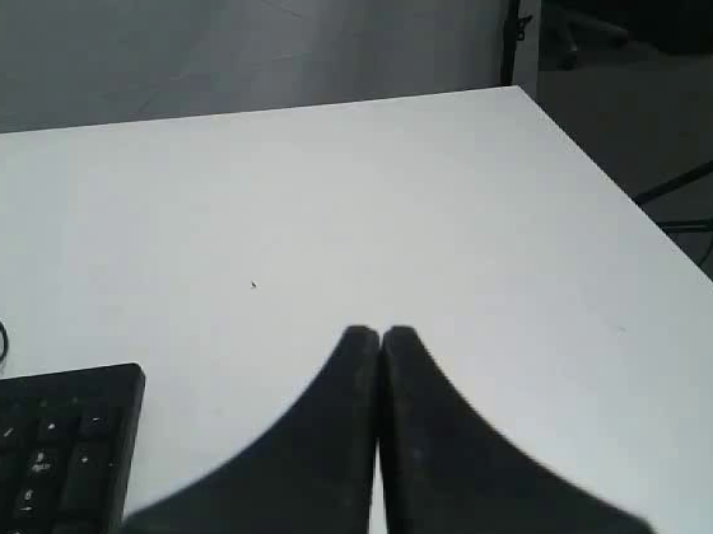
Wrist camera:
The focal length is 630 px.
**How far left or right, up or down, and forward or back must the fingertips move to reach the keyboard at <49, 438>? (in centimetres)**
Left 15.4 centimeters, then down 12.5 centimeters, then forward 14.9 centimeters.

